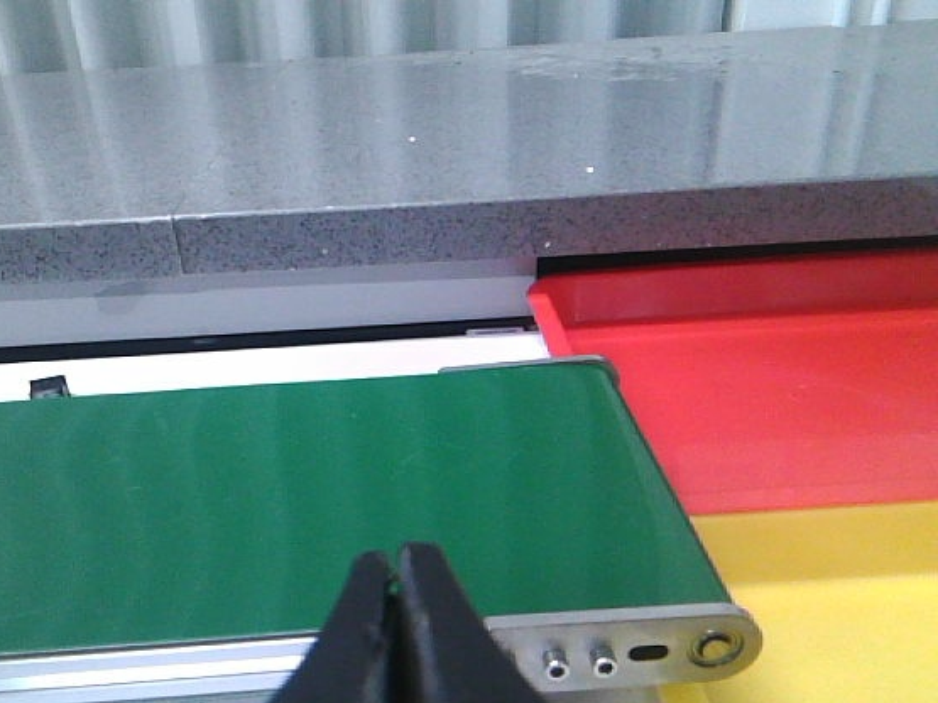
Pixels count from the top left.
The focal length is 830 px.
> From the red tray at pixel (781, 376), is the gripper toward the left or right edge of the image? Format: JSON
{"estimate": "left"}
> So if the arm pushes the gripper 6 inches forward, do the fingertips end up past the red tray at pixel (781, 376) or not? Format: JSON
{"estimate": false}
